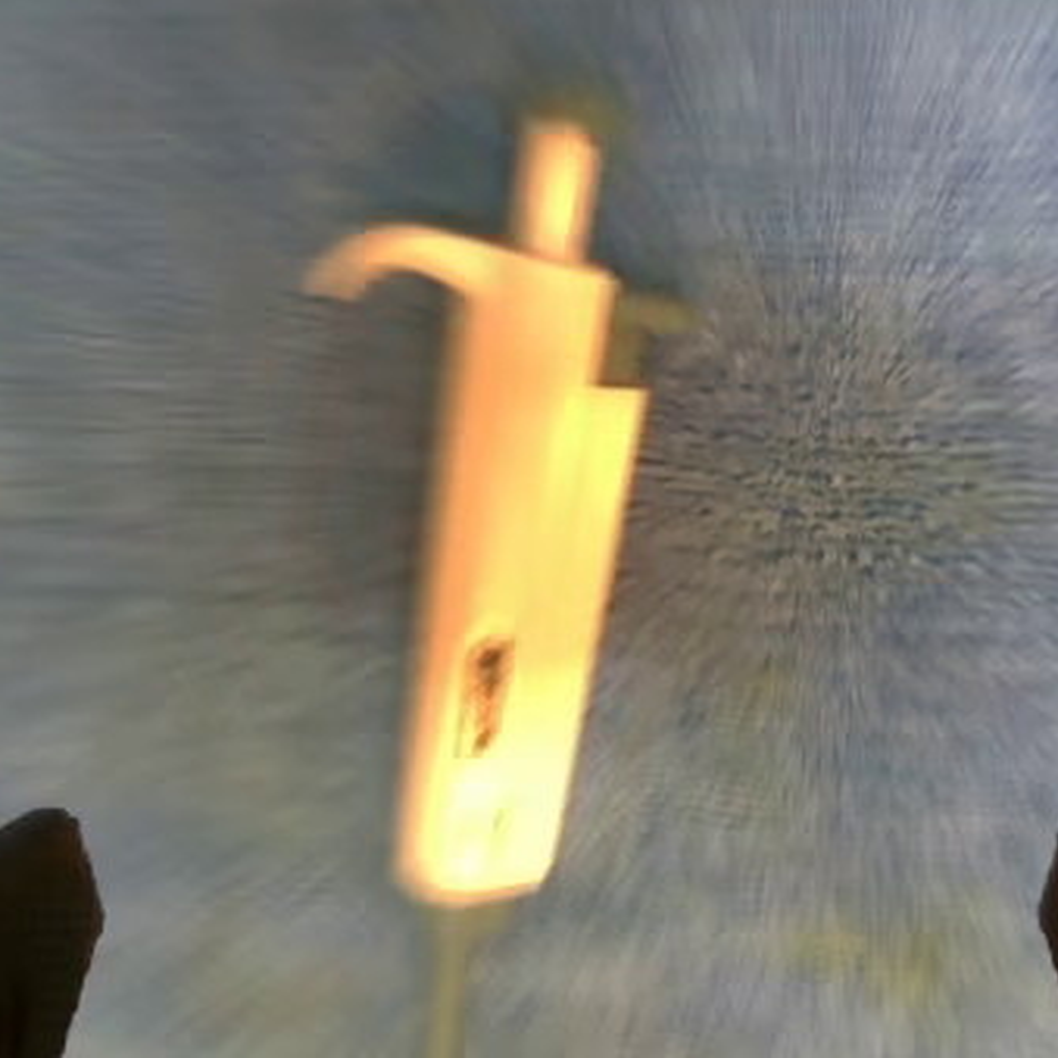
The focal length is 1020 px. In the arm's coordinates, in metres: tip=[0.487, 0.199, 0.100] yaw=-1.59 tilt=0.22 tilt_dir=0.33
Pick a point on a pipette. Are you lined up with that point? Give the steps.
Pipette: pixel (510, 572)
Where the gripper would land: (619, 549)
Offset right in the image ≈ -0.019 m
Offset up in the image ≈ -0.001 m
Image right, in the arm's axes = (cos(yaw), sin(yaw)) = (cos(-1.59), sin(-1.59)) = (-0.019, -1.000)
Image up, in the arm's axes = (-sin(yaw), cos(yaw)) = (1.000, -0.019)
Move = offset right · image right + offset up · image up = -0.019 · (-0.019, -1.000) + (-0.001) · (1.000, -0.019) = (-0.001, 0.019) m
Goal = tip + move = (0.487, 0.199) + (-0.001, 0.019) = (0.486, 0.218) m
Length of the move = √((-0.001)² + 0.019²) = 0.019 m
Lined up (within 0.02 m)? 0.019 < 0.02, so yes
